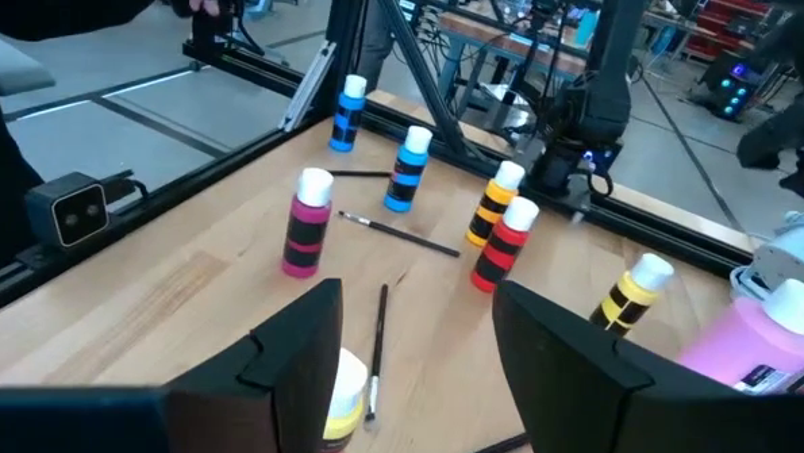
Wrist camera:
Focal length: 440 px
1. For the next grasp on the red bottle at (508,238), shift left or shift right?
Right
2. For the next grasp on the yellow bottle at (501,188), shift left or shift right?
Right
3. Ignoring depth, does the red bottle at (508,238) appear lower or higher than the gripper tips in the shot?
Higher
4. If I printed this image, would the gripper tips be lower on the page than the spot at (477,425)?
No
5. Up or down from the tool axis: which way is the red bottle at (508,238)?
Down
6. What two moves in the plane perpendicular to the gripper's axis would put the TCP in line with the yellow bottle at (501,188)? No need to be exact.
117 millimetres right and 74 millimetres down
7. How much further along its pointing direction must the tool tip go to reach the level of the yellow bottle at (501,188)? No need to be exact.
Around 355 millimetres
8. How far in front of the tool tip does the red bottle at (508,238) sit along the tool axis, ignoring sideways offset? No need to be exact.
Around 285 millimetres
